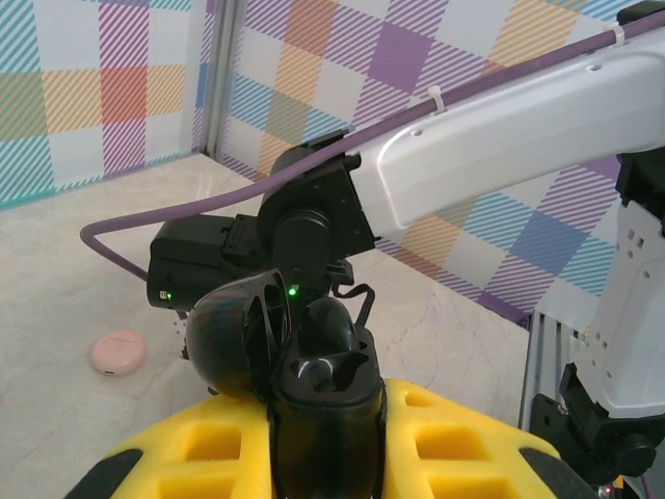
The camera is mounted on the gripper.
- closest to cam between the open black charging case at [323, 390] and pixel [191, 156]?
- The open black charging case at [323, 390]
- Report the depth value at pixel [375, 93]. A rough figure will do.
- Approx. 71 cm
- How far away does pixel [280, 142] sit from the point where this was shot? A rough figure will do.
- Approx. 84 cm
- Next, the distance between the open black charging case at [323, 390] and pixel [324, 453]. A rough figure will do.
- Approx. 1 cm
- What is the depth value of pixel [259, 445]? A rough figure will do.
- Approx. 6 cm
